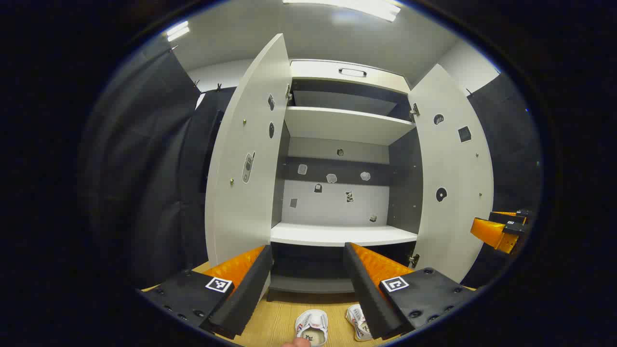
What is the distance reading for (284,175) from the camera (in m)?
0.70

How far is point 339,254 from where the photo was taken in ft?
2.16

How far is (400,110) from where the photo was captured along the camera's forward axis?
54.9 centimetres

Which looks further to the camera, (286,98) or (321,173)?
(321,173)

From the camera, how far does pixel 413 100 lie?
1.385 feet

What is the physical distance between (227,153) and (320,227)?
53.7cm

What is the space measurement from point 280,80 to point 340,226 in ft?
2.17

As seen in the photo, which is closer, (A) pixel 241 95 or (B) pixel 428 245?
(A) pixel 241 95

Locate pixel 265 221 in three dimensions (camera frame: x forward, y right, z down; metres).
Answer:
(0.373, -0.109, 0.131)

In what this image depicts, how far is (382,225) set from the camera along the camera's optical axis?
66.6 cm

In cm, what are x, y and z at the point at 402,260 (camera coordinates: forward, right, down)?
(42.5, 36.1, 36.0)

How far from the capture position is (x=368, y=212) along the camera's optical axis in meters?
0.70

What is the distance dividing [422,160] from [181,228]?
1330 millimetres

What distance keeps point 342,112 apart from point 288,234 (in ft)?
1.67

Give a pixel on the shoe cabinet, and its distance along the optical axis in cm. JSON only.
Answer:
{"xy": [337, 235], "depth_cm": 48.3}

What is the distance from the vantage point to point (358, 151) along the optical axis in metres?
0.74

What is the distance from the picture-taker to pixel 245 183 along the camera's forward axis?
0.790 ft

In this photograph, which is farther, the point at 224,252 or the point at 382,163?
the point at 382,163
